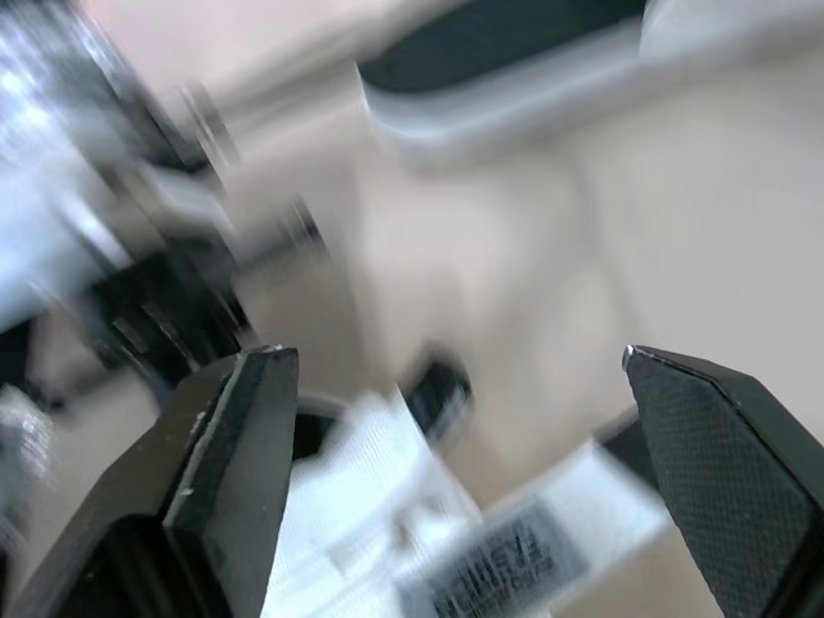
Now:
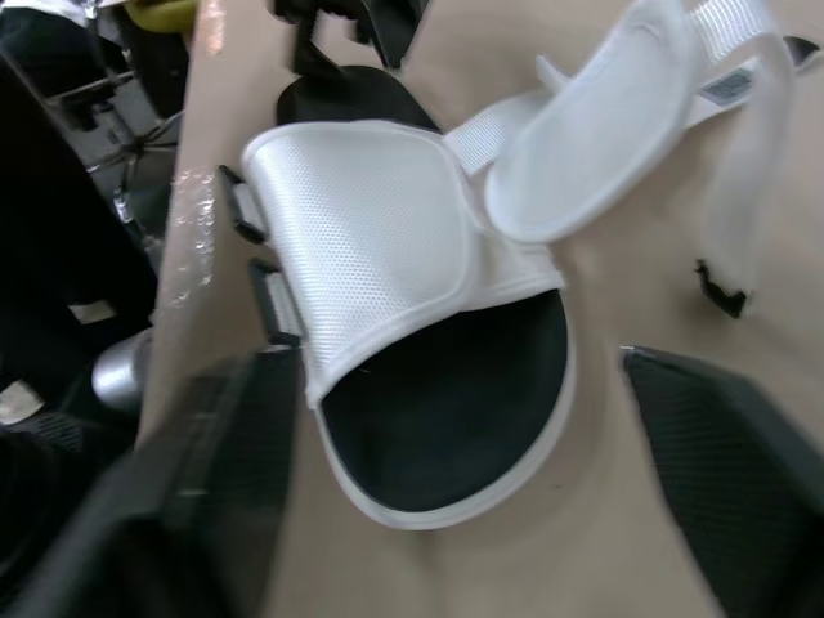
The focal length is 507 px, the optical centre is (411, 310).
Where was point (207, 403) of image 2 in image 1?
on the gripper
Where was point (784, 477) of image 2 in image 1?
on the gripper
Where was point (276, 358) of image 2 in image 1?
on the gripper
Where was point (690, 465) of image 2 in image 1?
on the gripper
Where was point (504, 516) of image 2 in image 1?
out of view
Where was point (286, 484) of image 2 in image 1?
on the gripper
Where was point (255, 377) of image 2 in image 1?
on the gripper
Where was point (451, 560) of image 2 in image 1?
out of view
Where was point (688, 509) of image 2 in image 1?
on the gripper
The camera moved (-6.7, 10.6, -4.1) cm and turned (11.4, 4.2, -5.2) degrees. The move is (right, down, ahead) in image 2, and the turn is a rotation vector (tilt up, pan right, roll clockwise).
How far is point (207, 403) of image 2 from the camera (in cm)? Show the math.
Match in image 1: it moves with the camera, so can't triangulate
Depth ~ 6.8 cm
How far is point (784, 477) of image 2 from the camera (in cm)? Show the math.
Match in image 1: it moves with the camera, so can't triangulate
Depth ~ 6.1 cm
